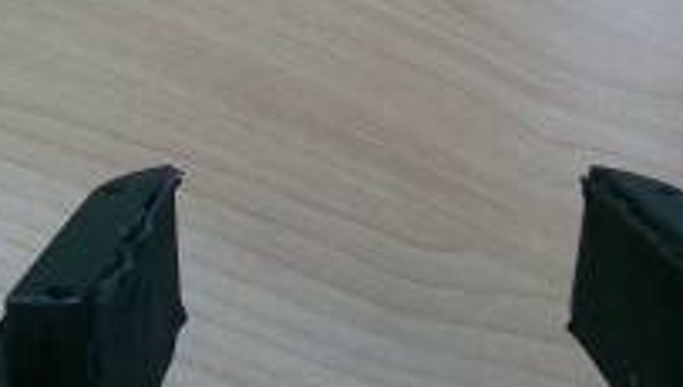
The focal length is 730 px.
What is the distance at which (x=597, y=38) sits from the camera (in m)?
0.243

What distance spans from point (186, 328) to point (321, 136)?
0.064 m

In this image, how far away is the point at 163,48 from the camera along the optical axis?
200 mm

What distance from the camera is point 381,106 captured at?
0.675 ft

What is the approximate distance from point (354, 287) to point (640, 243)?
0.295ft

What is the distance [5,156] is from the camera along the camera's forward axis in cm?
17.0

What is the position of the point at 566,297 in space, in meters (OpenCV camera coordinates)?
(0.055, 0.026, 0.183)

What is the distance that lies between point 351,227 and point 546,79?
8.8 centimetres

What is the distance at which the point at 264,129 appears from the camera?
19.2 centimetres

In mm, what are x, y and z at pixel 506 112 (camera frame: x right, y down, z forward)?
(48, -24, 215)

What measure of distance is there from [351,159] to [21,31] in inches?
3.75

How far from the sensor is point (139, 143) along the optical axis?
18.1 cm

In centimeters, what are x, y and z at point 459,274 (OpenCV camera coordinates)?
(2.8, 2.0, 18.0)

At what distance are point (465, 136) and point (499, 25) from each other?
5.1 cm

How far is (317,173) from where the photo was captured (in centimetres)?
18.8

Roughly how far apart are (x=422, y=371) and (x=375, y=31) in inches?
4.20

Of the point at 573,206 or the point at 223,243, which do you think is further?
the point at 573,206

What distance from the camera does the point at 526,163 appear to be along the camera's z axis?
205mm

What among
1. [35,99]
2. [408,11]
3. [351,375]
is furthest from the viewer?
[408,11]

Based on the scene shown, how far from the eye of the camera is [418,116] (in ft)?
0.678

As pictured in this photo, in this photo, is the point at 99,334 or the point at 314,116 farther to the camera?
the point at 314,116

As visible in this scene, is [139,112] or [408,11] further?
[408,11]

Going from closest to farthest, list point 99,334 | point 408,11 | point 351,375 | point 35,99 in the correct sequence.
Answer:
1. point 99,334
2. point 351,375
3. point 35,99
4. point 408,11
